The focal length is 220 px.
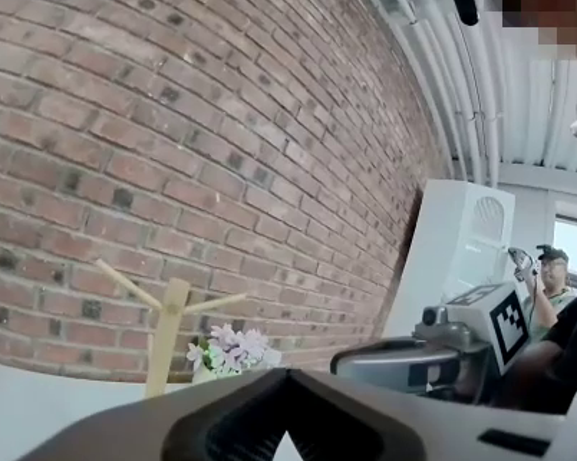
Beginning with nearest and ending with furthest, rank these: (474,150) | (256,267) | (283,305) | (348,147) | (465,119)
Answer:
(256,267) < (283,305) < (348,147) < (465,119) < (474,150)

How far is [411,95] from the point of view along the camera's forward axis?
1.172 metres

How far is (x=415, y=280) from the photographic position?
110.9 centimetres

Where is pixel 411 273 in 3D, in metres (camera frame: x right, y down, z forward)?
(0.707, 0.230, 1.140)

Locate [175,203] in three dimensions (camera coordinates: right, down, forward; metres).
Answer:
(-0.241, -0.064, 0.442)

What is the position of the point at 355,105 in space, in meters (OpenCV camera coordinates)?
(0.260, -0.499, 0.808)

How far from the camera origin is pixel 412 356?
4.90 inches

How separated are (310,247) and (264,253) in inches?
7.27

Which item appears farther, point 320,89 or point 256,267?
point 320,89

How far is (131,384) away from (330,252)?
74.2cm

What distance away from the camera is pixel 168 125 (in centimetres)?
41.2

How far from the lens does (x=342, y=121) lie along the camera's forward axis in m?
0.764

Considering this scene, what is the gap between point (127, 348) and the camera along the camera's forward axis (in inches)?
14.77

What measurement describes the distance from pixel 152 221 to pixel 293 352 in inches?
25.72

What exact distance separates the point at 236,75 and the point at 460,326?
2.122 feet

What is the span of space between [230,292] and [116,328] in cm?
28.7

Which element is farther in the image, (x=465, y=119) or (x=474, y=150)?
(x=474, y=150)

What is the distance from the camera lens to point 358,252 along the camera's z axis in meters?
0.930

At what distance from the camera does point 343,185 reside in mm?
806

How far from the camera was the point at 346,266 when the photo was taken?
0.886 meters

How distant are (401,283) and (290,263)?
0.832 m

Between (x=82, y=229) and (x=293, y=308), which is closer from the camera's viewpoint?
(x=82, y=229)

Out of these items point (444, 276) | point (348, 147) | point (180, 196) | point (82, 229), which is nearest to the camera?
point (82, 229)
